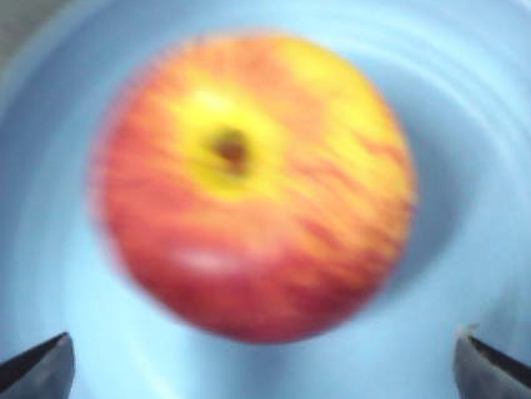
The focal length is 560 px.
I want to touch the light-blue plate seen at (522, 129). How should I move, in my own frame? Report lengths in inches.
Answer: right by 3.0, up by 1.6 and forward by 2.2
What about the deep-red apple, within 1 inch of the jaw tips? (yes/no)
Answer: no
